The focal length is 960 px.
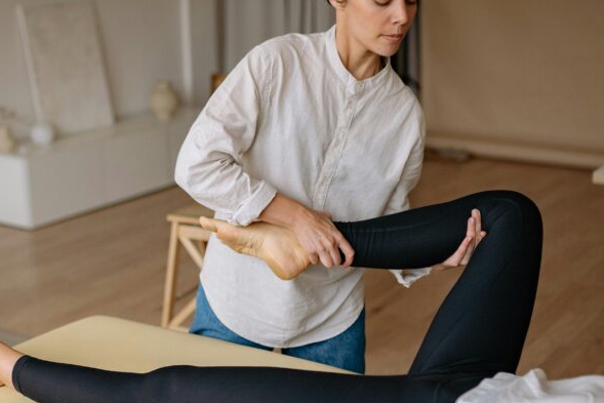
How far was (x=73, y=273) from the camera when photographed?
375cm

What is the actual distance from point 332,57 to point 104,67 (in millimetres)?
3518

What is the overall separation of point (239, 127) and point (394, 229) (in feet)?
1.07

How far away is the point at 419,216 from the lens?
1703mm

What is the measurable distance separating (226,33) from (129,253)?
2284 mm

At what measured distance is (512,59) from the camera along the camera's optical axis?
233 inches

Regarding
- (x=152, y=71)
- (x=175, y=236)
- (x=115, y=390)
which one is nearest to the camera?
(x=115, y=390)

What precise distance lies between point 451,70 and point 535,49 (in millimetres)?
547

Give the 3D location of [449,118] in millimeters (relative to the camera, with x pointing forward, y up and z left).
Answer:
(6182, 526, -937)

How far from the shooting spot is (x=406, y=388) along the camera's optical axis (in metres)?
1.38

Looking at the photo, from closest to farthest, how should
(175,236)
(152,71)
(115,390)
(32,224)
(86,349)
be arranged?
(115,390), (86,349), (175,236), (32,224), (152,71)

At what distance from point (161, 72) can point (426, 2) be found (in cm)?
177

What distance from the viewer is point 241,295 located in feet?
5.90

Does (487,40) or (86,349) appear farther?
(487,40)

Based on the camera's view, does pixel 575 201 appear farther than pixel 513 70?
No

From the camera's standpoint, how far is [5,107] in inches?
180

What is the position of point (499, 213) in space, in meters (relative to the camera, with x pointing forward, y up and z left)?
(1.63, -0.02, -0.33)

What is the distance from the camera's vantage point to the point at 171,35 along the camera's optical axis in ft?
18.2

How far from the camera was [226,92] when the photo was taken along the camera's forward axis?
165cm

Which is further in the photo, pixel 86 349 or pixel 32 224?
pixel 32 224

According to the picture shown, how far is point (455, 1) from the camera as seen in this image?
6.03 metres

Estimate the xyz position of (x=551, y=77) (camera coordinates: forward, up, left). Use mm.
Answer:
(5817, 735, -1479)

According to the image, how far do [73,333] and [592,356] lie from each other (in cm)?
178
